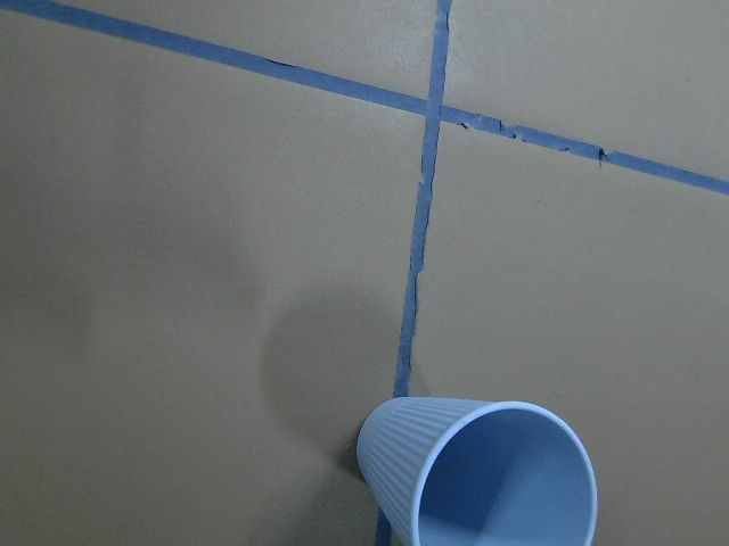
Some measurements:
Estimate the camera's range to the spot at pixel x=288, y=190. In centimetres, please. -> about 29.2 cm
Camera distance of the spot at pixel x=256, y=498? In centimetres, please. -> about 27.6 cm
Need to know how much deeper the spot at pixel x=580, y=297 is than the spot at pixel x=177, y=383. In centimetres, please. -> about 8.0 cm
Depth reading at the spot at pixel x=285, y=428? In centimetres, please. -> about 28.3 cm
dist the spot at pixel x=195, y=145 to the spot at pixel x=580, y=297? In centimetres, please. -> about 25.5 cm
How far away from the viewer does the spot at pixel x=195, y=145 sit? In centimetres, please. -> about 27.8 cm
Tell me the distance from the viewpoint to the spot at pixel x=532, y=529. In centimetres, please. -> about 23.4 cm
